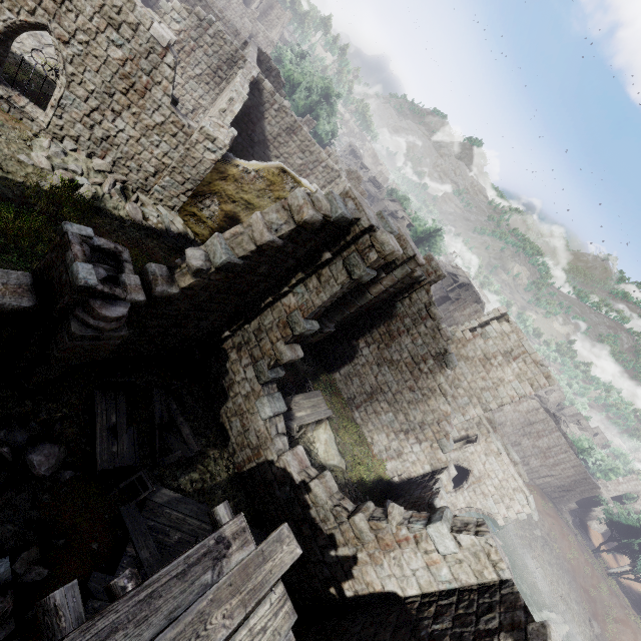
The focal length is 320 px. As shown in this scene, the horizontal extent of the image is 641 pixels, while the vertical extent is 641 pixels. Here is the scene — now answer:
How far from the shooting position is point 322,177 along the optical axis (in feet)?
82.2

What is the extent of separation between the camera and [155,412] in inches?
369

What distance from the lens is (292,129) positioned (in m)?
22.4

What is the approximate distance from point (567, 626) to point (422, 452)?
30397 millimetres

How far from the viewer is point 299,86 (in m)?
54.8

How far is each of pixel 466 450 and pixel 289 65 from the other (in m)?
61.1

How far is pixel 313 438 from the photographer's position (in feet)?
48.2

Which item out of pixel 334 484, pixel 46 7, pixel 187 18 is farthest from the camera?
pixel 187 18

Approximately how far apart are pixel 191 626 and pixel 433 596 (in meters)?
7.21

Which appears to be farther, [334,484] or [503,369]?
[503,369]

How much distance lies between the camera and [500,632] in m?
5.73

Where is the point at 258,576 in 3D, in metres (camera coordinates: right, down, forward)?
(-0.63, 2.62, 3.29)

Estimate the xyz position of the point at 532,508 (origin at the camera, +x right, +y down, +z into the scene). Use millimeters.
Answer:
(12021, 10657, 18188)

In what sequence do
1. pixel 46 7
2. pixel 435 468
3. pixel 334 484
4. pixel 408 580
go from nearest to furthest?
pixel 408 580
pixel 334 484
pixel 46 7
pixel 435 468

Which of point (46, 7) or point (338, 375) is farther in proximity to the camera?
point (338, 375)

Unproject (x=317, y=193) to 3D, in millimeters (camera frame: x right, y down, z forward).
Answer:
(-58, -2959, 7484)

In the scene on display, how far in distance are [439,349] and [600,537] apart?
6690cm

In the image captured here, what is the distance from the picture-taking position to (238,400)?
10641 mm

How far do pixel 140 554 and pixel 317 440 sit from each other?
844cm

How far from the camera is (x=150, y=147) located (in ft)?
44.7

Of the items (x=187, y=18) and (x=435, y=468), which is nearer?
(x=435, y=468)

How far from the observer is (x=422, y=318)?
16844 millimetres

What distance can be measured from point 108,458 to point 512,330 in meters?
20.3
